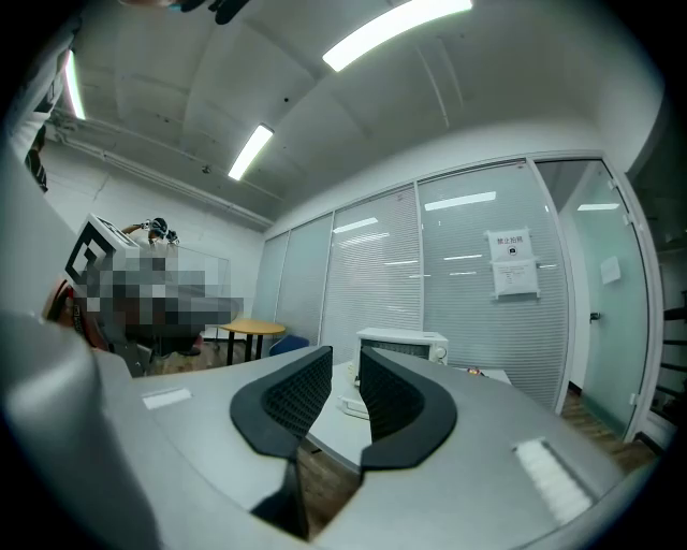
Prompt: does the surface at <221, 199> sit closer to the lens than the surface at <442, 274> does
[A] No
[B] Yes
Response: [A]

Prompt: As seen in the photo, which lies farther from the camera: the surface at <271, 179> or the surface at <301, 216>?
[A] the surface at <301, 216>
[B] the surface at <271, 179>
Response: [B]

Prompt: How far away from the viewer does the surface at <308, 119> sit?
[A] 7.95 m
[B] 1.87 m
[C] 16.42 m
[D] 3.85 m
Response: [B]

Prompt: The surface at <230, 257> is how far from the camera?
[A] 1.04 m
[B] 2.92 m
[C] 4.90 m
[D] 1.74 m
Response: [B]

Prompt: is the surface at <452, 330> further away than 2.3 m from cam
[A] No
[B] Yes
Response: [A]

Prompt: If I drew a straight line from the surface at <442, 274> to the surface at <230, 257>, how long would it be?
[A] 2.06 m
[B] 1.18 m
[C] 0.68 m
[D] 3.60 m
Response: [D]

